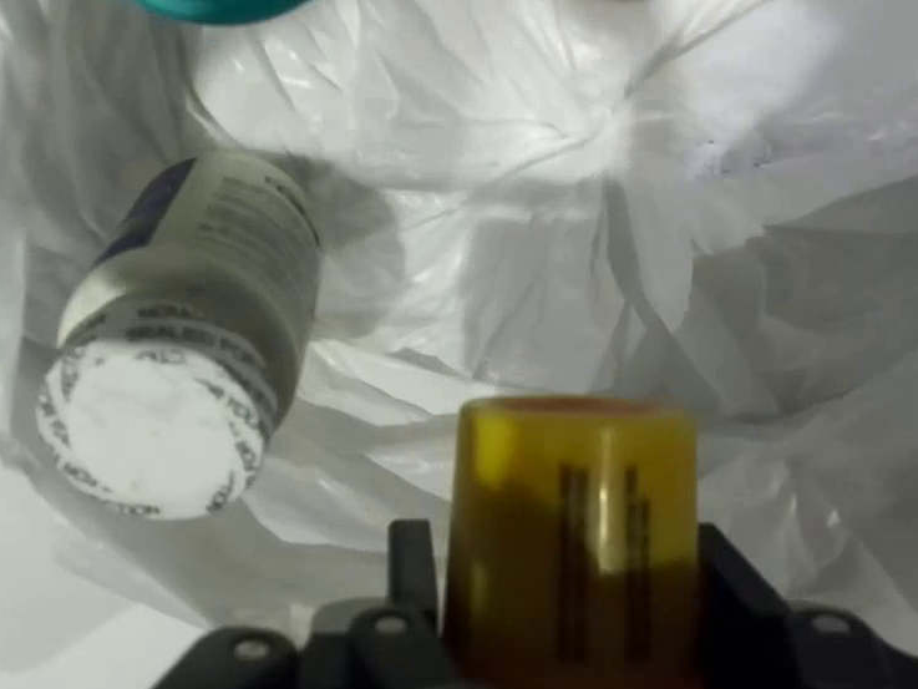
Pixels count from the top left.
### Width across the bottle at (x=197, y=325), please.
4.3 centimeters

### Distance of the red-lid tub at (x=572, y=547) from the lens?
14.5 centimeters

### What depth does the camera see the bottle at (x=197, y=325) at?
15.3 centimeters

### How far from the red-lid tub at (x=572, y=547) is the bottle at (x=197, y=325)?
7.2 centimeters

